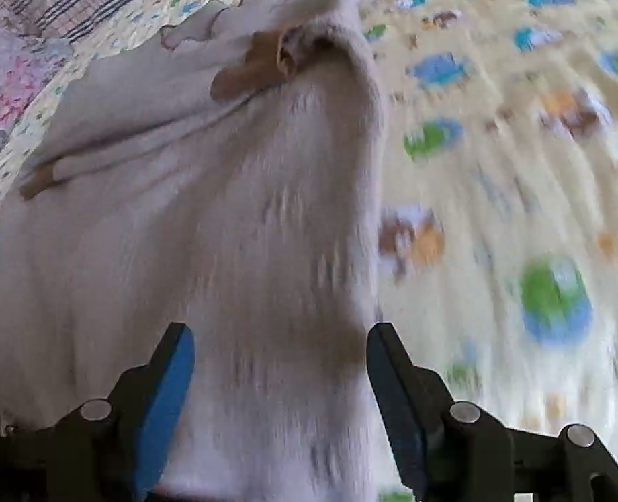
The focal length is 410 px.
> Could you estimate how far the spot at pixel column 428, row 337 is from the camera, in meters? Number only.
0.127
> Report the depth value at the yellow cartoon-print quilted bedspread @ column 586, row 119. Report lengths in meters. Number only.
0.130
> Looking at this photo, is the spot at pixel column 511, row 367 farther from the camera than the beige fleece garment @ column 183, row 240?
no
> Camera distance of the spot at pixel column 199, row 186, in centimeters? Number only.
25.2
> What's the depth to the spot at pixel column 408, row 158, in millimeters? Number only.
166
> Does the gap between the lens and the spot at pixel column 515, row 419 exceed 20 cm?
no
